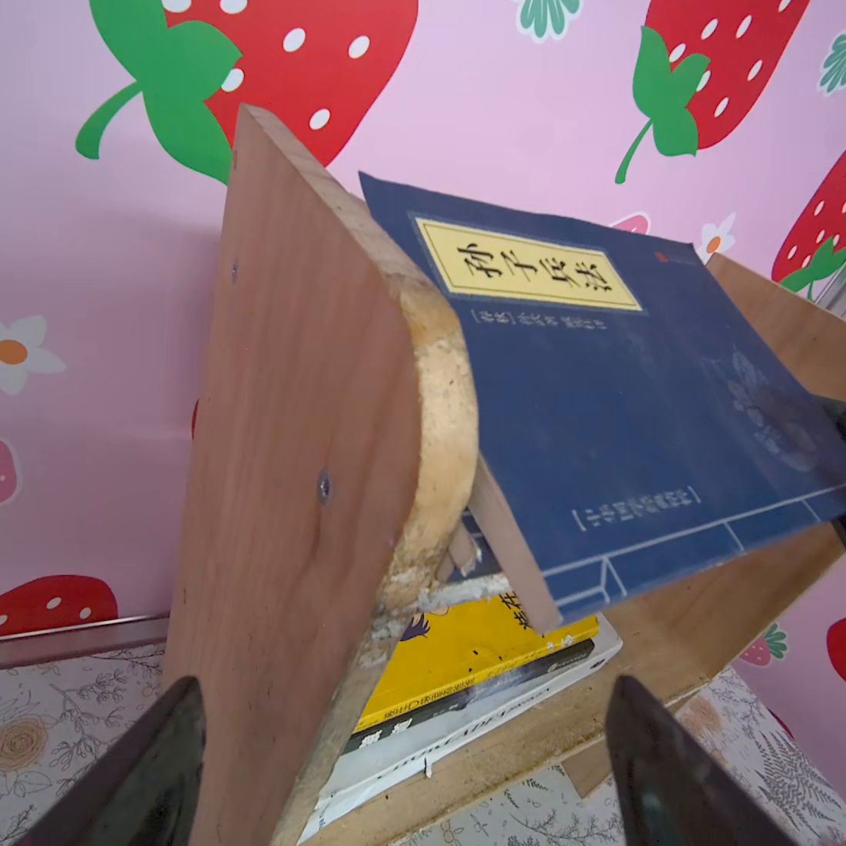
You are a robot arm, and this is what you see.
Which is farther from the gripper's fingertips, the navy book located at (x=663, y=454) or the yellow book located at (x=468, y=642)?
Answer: the yellow book
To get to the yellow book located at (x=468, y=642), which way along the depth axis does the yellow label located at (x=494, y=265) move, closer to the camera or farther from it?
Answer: farther
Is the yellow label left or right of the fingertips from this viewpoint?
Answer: right
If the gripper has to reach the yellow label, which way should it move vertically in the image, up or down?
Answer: up
